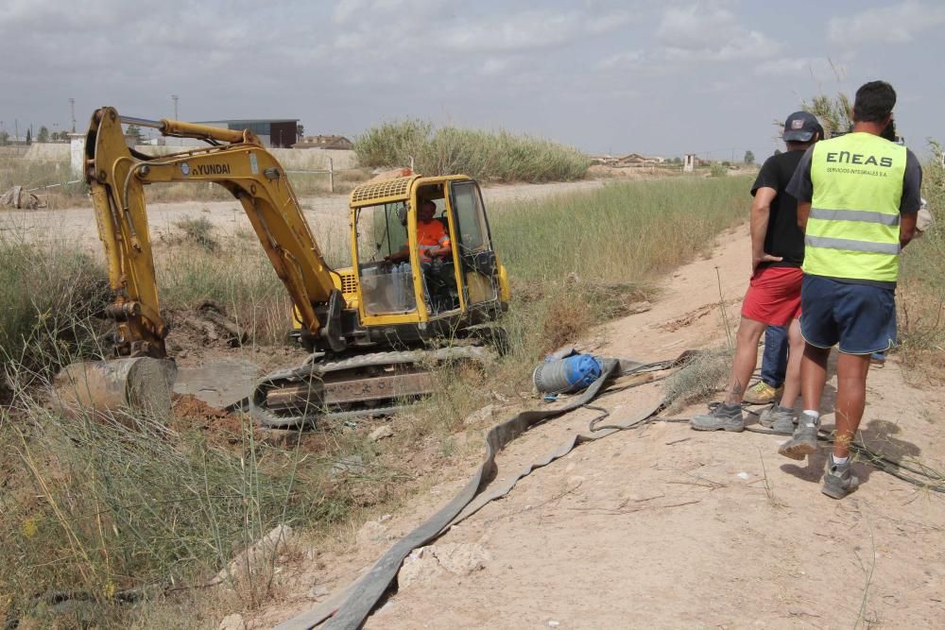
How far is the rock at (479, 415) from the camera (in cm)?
793.9
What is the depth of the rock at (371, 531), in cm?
537.9
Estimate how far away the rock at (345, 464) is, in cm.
632.6
